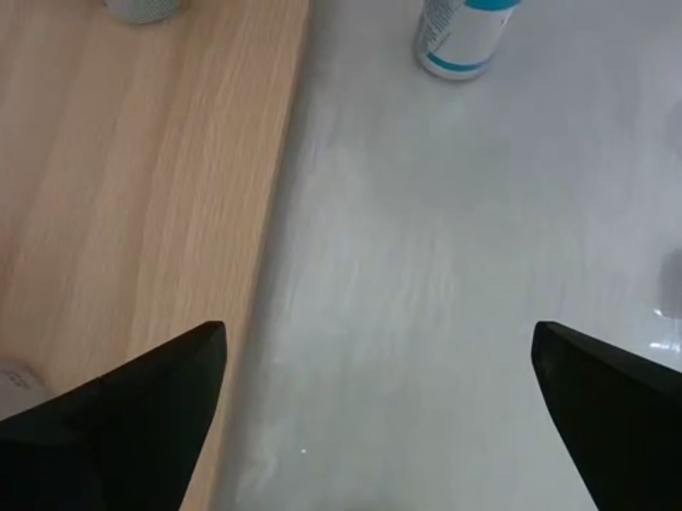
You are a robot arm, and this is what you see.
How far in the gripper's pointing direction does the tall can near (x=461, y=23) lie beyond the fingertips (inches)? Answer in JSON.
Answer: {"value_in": 7.3}
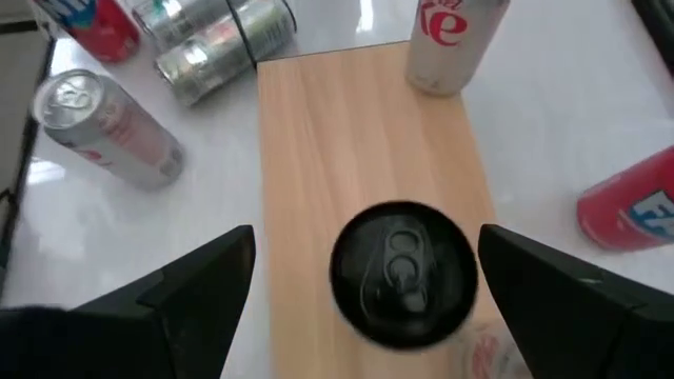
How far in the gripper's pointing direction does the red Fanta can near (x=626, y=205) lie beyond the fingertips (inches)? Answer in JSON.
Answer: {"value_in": 5.7}
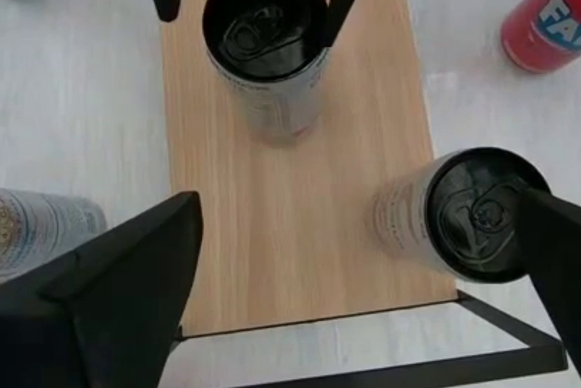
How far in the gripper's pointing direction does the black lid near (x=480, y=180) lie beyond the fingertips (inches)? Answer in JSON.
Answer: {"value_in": 3.1}
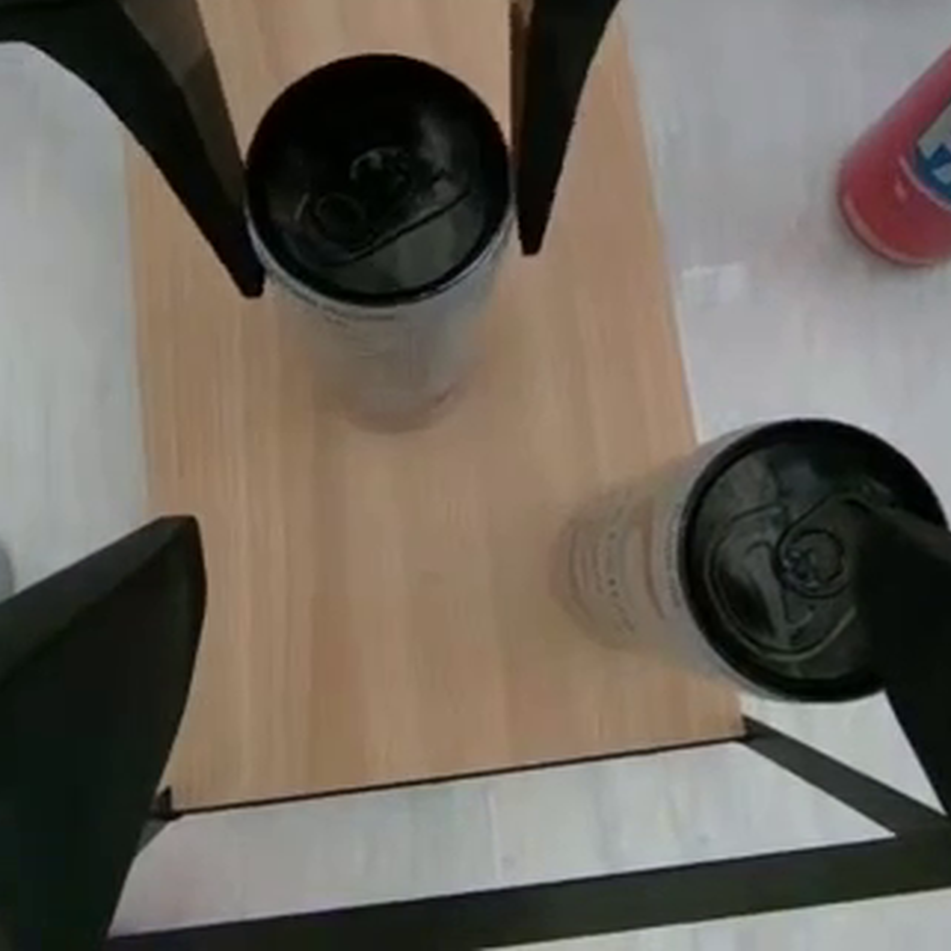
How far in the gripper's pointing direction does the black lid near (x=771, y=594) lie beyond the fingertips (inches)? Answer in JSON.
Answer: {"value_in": 2.6}
